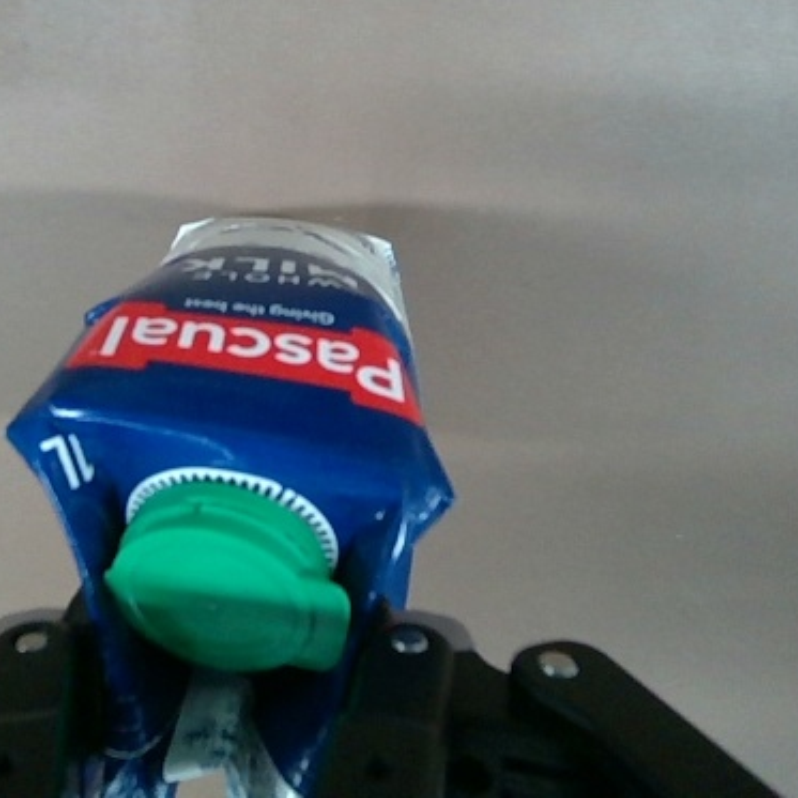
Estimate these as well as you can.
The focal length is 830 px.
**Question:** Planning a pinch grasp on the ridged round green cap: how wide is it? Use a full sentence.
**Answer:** From the image, the width of the ridged round green cap is estimated at 3.4 cm.

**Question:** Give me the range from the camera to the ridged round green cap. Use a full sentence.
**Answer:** The range from the camera to the ridged round green cap is 11.3 cm.

